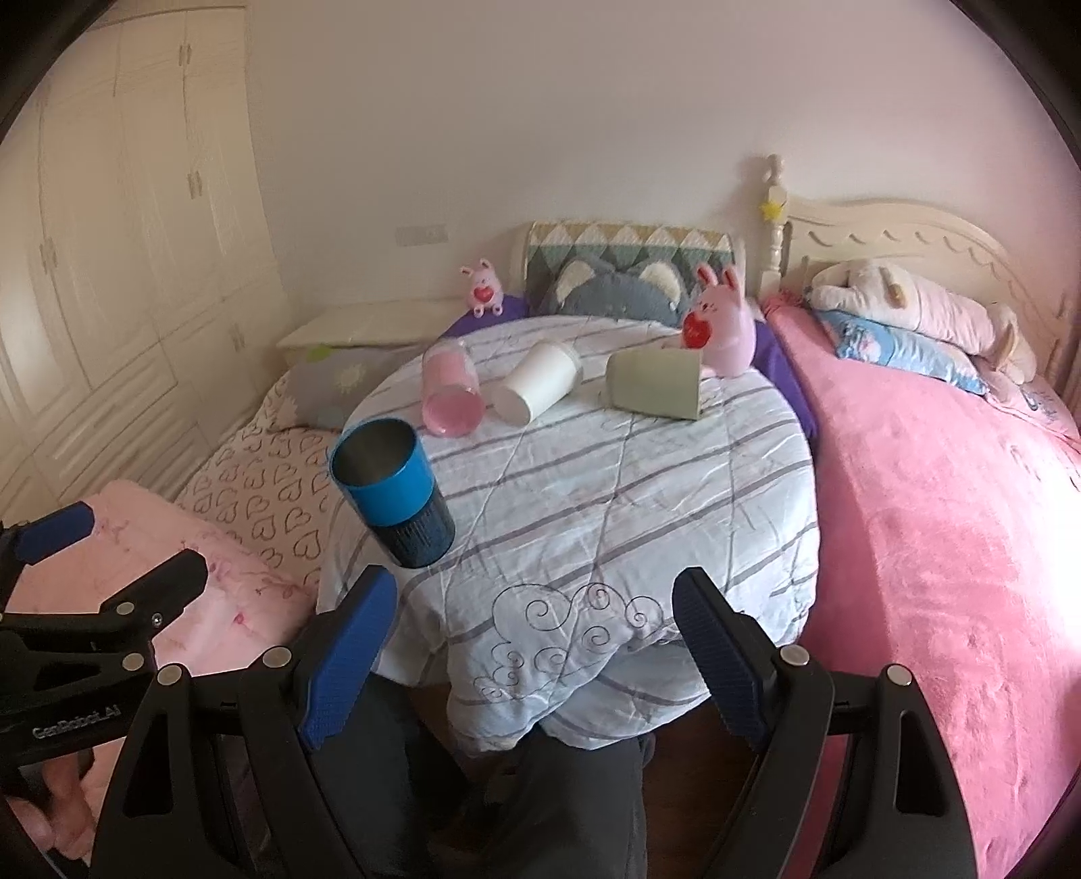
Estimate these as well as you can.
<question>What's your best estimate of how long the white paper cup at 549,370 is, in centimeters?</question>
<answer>11.3 cm</answer>
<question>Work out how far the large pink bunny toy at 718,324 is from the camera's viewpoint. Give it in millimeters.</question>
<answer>472 mm</answer>
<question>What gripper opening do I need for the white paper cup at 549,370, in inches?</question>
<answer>2.3 in</answer>
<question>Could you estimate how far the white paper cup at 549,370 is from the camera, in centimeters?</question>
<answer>44.7 cm</answer>
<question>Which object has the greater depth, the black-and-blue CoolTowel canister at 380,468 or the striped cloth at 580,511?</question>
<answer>The striped cloth</answer>
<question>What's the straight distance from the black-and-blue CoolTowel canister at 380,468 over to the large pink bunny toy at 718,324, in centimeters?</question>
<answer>43.4 cm</answer>
